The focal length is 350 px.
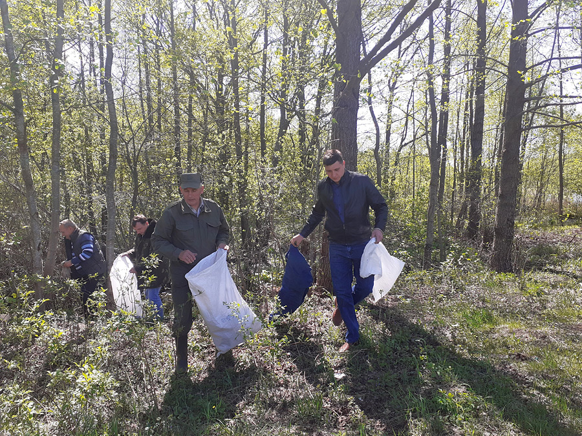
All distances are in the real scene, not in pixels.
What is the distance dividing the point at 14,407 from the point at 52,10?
5.47 metres

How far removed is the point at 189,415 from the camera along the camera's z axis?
8.92 ft

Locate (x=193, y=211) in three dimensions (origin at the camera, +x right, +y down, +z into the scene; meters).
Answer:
(-0.97, -0.06, 3.47)

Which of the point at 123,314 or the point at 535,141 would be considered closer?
the point at 123,314

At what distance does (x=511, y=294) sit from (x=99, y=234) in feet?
28.2

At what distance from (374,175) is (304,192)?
17.7 ft

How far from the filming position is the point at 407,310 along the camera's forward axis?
4.25 m

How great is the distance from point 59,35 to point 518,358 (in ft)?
19.7

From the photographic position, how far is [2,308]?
10.9 ft

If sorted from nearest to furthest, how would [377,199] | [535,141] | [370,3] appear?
[377,199]
[370,3]
[535,141]

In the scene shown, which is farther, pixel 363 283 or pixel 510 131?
pixel 510 131

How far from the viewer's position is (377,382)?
9.51 feet

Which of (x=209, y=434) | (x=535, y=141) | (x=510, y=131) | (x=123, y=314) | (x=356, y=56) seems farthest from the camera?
(x=535, y=141)

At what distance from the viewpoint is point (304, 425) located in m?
2.48

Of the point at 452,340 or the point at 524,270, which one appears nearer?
the point at 452,340

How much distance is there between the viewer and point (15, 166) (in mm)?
7059

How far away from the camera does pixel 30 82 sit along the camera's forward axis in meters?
5.13

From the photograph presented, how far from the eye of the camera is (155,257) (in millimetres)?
3492

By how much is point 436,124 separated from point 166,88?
5910 millimetres

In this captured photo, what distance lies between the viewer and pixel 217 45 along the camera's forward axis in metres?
7.34

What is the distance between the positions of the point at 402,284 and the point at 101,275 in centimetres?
487

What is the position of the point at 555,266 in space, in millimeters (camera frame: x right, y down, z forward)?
(5160, 945, 6828)

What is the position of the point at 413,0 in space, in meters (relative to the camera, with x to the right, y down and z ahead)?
(1.60, -2.83, 4.57)
